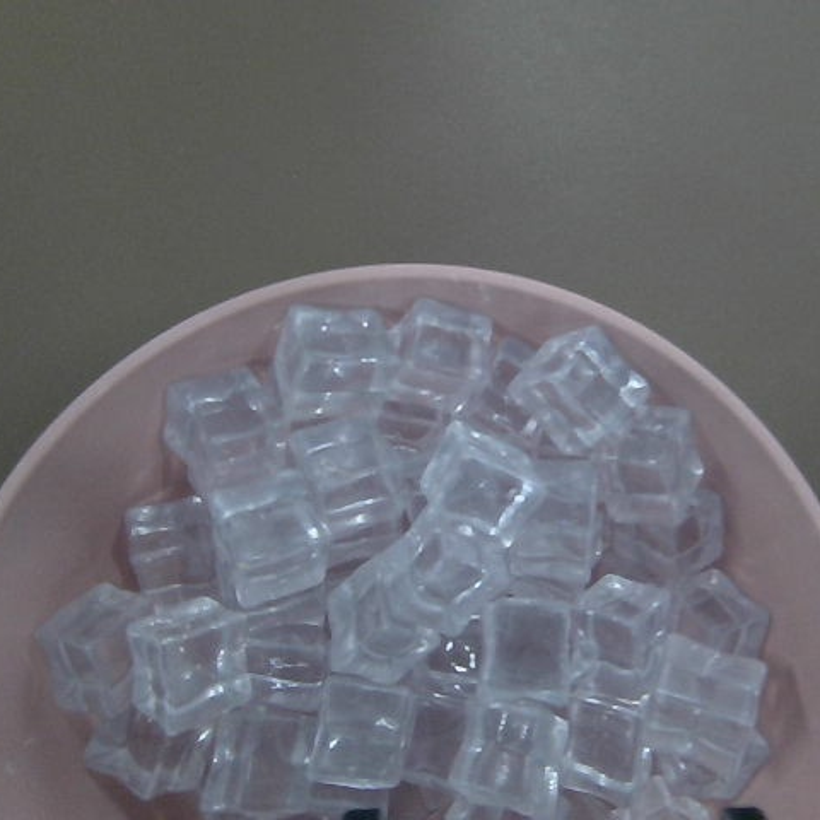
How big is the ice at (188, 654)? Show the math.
Physical size ≈ 3.0 cm
Opposite edges: (184, 601), (195, 727)
Apparent size = sqrt((195 - 184)^2 + (727 - 601)^2) = 126 px
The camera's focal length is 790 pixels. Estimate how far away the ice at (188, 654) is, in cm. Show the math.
Depth = focal length * physical size / apparent size = 790 * 3.0 / 126 = 18.8 cm
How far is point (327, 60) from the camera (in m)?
0.305
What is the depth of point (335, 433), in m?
0.198
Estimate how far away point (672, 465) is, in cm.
19.7
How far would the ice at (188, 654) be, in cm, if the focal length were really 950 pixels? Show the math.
Depth = focal length * physical size / apparent size = 950 * 3.0 / 126 = 22.6 cm
